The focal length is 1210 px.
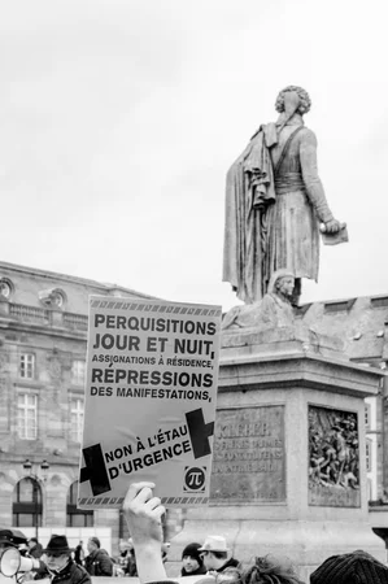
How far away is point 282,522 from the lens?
36.2ft

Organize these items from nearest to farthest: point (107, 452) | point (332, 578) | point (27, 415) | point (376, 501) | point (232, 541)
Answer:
point (332, 578) → point (107, 452) → point (232, 541) → point (27, 415) → point (376, 501)

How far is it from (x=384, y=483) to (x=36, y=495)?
27502mm

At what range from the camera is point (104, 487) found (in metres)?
5.48

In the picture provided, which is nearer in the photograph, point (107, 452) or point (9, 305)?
point (107, 452)

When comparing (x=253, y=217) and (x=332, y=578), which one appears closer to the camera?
(x=332, y=578)

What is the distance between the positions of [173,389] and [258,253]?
6604 mm

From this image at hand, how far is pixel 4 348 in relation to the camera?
58775 millimetres

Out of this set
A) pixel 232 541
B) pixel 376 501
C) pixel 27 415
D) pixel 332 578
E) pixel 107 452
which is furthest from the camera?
pixel 376 501

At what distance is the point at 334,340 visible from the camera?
40.1 feet

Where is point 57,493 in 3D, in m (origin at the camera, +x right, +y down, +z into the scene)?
(-6.65, 9.85, 58.87)

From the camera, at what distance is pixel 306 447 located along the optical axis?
11.2 m

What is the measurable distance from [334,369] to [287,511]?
1539 mm

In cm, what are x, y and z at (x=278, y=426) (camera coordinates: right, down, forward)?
(79, 126, 1136)

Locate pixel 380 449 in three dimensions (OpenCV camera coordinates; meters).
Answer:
(11.96, 10.09, 77.58)

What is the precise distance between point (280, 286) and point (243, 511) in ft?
7.61

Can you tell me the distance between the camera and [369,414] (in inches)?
3106

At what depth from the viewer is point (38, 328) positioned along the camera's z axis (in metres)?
60.1

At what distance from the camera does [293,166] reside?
40.6 feet

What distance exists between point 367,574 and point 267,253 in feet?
30.4

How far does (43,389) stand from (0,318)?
429cm

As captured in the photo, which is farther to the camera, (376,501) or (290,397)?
(376,501)

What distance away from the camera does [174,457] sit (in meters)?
5.83
